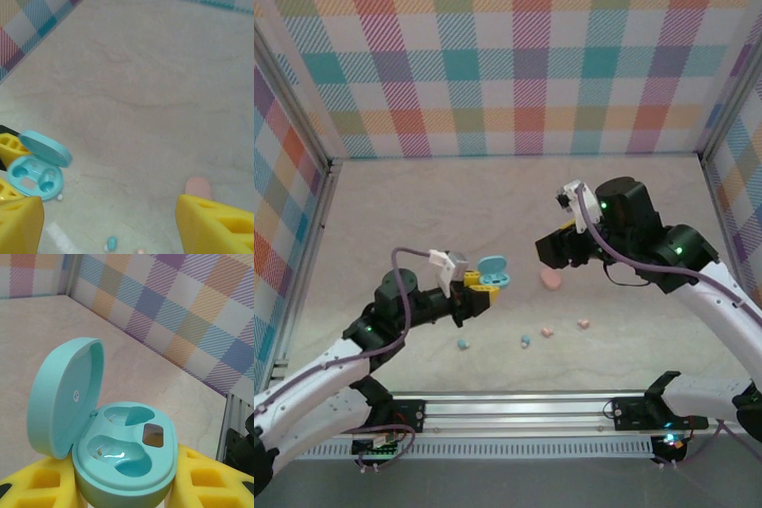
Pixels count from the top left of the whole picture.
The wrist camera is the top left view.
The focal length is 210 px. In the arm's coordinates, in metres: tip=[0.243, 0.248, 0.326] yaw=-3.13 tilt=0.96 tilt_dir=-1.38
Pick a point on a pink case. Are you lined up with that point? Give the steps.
Pink case: pixel (197, 186)
Where the gripper would land if lowered straight down: (153, 228)
Error right in the picture ≈ 0.082 m
Error up in the picture ≈ 0.061 m
Picture right, in the arm's axes = (cos(yaw), sin(yaw)) = (cos(-3.13), sin(-3.13)) = (-1.000, -0.012)
Picture up, in the arm's axes = (-sin(yaw), cos(yaw)) = (0.012, -1.000)
Move = error right * picture right + error up * picture up = 0.082 * (-1.000, -0.012) + 0.061 * (0.012, -1.000) = (-0.081, -0.062) m
Target = tip + move = (0.243, 0.248) + (-0.081, -0.062) = (0.162, 0.186) m
Length of the move = sqrt((-0.081)^2 + (-0.062)^2) = 0.102 m
Lined up (within 0.02 m)? 0.102 >= 0.02, so no
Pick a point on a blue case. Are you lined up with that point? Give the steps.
Blue case: pixel (36, 180)
Where the gripper would land if lowered straight down: (153, 228)
Error right in the picture ≈ -0.094 m
Error up in the picture ≈ 0.036 m
Picture right, in the arm's axes = (cos(yaw), sin(yaw)) = (cos(-3.13), sin(-3.13)) = (-1.000, -0.012)
Picture up, in the arm's axes = (-sin(yaw), cos(yaw)) = (0.012, -1.000)
Move = error right * picture right + error up * picture up = -0.094 * (-1.000, -0.012) + 0.036 * (0.012, -1.000) = (0.094, -0.035) m
Target = tip + move = (0.243, 0.248) + (0.094, -0.035) = (0.337, 0.213) m
Length of the move = sqrt(0.094^2 + (-0.035)^2) = 0.100 m
Lined up (within 0.02 m)? 0.100 >= 0.02, so no
